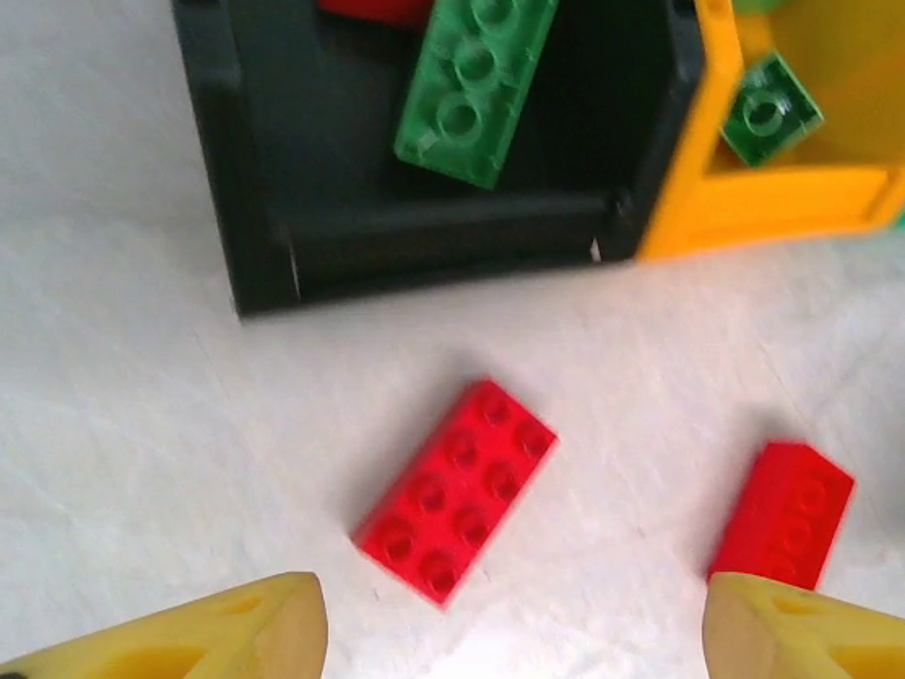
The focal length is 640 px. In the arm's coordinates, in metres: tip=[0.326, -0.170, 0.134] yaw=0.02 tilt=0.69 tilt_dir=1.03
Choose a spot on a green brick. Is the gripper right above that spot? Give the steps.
Green brick: pixel (489, 25)
Where the gripper would land: (376, 529)
Error right in the image ≈ 0.023 m
Error up in the image ≈ 0.143 m
Image right, in the arm's axes = (cos(yaw), sin(yaw)) = (cos(0.02), sin(0.02)) = (1.000, 0.020)
Image up, in the arm's axes = (-sin(yaw), cos(yaw)) = (-0.020, 1.000)
Move = error right · image right + error up · image up = 0.023 · (1.000, 0.020) + 0.143 · (-0.020, 1.000) = (0.020, 0.143) m
Goal = tip + move = (0.326, -0.170) + (0.020, 0.143) = (0.346, -0.027) m
Distance to move = √(0.020² + 0.143²) = 0.144 m
Lined up (within 0.02 m)? 0.144 ≥ 0.02, so no
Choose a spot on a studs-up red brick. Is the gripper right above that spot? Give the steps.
Studs-up red brick: pixel (442, 510)
Where the gripper would land: (376, 529)
Error right in the image ≈ 0.017 m
Error up in the image ≈ 0.006 m
Image right, in the arm's axes = (cos(yaw), sin(yaw)) = (cos(0.02), sin(0.02)) = (1.000, 0.020)
Image up, in the arm's axes = (-sin(yaw), cos(yaw)) = (-0.020, 1.000)
Move = error right · image right + error up · image up = 0.017 · (1.000, 0.020) + 0.006 · (-0.020, 1.000) = (0.017, 0.006) m
Goal = tip + move = (0.326, -0.170) + (0.017, 0.006) = (0.343, -0.164) m
Distance to move = √(0.017² + 0.006²) = 0.018 m
Lined up (within 0.02 m)? 0.018 < 0.02, so yes
